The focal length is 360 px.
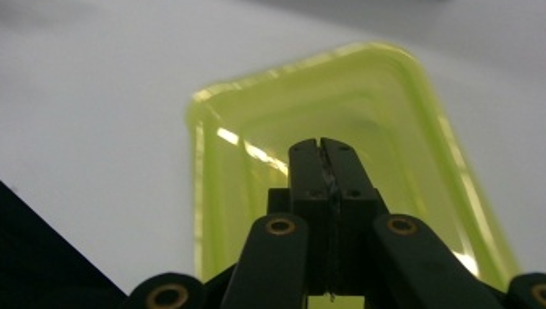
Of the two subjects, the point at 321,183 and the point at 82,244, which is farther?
the point at 82,244

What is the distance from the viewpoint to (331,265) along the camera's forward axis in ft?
0.26

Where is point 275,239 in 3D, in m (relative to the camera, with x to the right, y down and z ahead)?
(0.001, 0.016, 0.069)

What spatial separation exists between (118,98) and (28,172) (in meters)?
0.08

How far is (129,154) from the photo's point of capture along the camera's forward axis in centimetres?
24.2

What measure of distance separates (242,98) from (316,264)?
168mm

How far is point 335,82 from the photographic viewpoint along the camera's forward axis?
8.87 inches

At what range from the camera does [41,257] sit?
1.135 ft

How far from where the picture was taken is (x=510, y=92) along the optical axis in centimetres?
19.5

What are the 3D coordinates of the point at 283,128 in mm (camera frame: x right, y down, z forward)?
(7, -16, 222)

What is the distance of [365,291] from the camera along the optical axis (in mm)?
77

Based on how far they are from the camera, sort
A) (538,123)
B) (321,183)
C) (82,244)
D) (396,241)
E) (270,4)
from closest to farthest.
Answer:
1. (396,241)
2. (321,183)
3. (538,123)
4. (82,244)
5. (270,4)

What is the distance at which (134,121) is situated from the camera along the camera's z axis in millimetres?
254

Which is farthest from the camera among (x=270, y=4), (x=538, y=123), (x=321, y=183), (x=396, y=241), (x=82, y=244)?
(x=270, y=4)

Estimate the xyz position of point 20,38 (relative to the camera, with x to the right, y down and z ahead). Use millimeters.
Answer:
(-233, -107, 334)

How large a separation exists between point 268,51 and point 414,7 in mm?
105

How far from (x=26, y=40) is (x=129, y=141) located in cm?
17.9

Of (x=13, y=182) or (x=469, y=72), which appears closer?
(x=469, y=72)

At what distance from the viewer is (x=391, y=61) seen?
0.22 m

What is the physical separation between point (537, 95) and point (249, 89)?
0.17m

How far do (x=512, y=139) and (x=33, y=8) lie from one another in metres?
0.42

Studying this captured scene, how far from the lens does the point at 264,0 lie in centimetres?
27.7

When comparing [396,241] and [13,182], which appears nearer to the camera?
[396,241]
